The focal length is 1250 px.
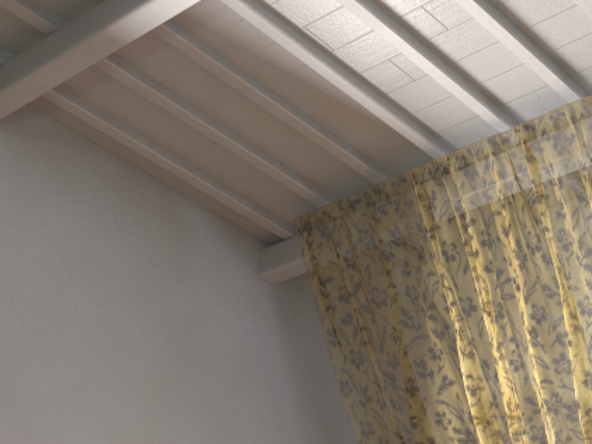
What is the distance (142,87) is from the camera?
641 centimetres

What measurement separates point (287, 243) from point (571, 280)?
8325mm

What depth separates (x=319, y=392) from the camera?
7681 mm

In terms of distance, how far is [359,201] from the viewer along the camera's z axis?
1670cm

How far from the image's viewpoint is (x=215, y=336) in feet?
23.6

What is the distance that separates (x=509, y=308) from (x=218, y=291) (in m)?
9.17

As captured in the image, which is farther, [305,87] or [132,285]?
[132,285]

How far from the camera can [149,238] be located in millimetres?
7071

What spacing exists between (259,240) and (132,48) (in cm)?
182

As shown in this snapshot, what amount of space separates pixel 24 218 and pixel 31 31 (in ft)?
3.06

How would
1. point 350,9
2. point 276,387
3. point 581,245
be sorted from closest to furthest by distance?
point 350,9 → point 276,387 → point 581,245

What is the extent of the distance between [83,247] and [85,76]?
0.89 meters

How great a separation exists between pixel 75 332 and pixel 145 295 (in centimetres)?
54

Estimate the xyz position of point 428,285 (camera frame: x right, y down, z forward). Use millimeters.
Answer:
(1797, 867, 16914)

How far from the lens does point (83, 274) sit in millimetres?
6659

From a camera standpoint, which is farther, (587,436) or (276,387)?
(587,436)

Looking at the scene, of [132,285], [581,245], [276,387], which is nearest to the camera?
[132,285]

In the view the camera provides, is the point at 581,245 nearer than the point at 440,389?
Yes

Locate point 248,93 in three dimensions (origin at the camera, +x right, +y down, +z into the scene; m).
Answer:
(-0.23, -0.63, 6.36)

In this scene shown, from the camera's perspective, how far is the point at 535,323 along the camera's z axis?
15449 millimetres

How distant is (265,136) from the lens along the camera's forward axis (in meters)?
6.78

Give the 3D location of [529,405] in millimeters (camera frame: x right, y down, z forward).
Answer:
(2980, 2342, 15657)

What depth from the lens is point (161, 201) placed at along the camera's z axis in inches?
284
